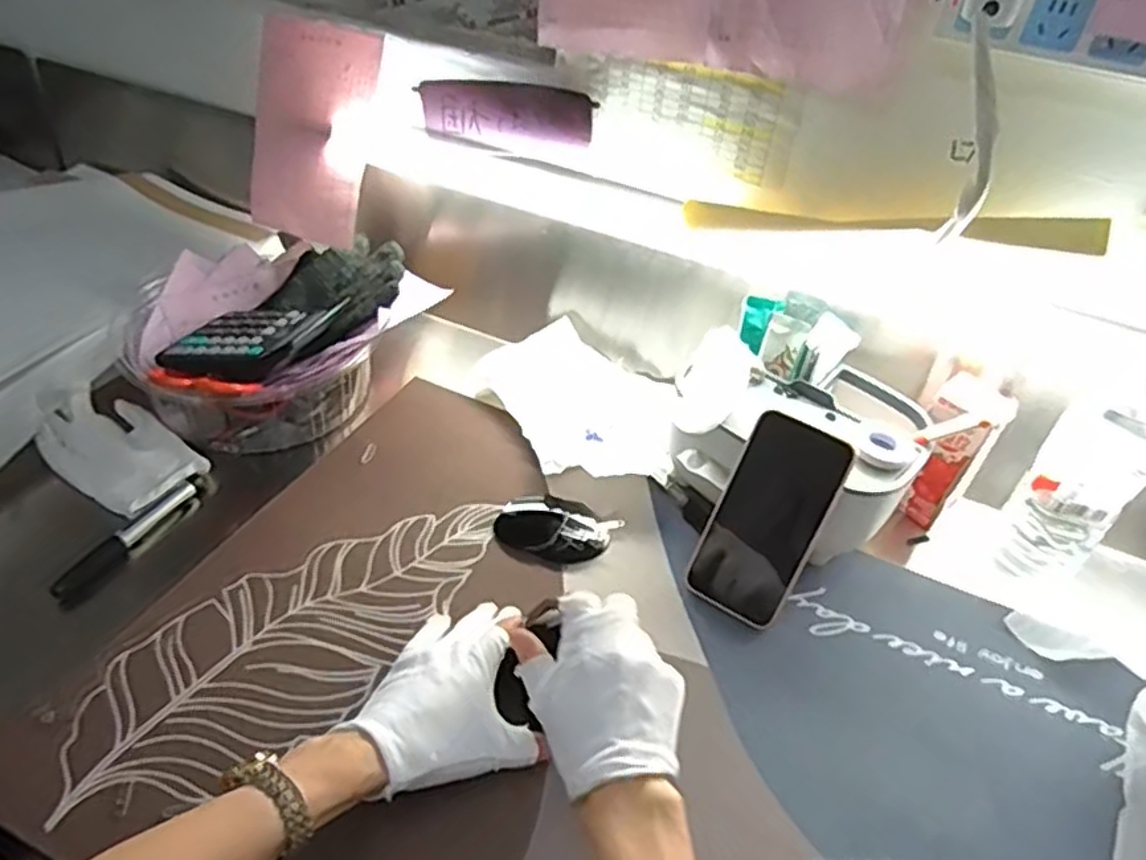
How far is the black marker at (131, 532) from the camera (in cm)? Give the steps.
Opposite edges: (55, 598), (209, 475)
Real size across the view ≈ 15.5 cm
Apparent size = √((209 - 55)² + (598 - 475)²) = 197 px
Focal length ≈ 790 px
Depth = focal length × real size / apparent size = 790 × 15.5 / 197 = 62.2 cm
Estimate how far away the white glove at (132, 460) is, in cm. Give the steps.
Opposite edges: (46, 395), (173, 489)
Real size across the view ≈ 13.6 cm
Apparent size = √((173 - 46)² + (489 - 395)²) = 158 px
Depth = focal length × real size / apparent size = 790 × 13.6 / 158 = 68.0 cm
